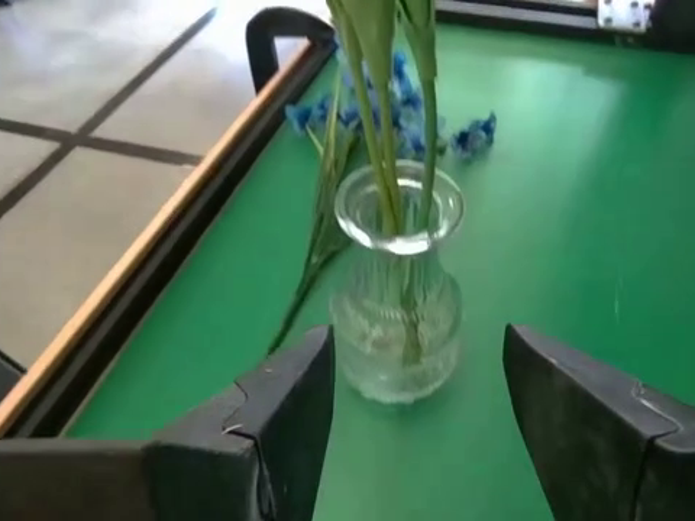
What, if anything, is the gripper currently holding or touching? Nothing; its jaws are open.
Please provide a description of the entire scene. A clear glass vase containing several green stems stands on a green surface, with a stem and blue flowers lying behind it. Two dark gripper jaws extend into the view from the lower left and lower right. A wood-toned and black edge borders the surface on the left, beyond which a pale floor with dark lines is visible.
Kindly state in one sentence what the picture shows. The picture shows an open dark gripper in front of a clear glass vase with green stems on a green surface, with blue flowers lying behind the vase.
camera to the vase at (400, 291) distance pls
I need it in cm. about 20.2 cm
What's the distance to the surface at (409, 284) from the camera position? I need it in cm. about 20.1 cm
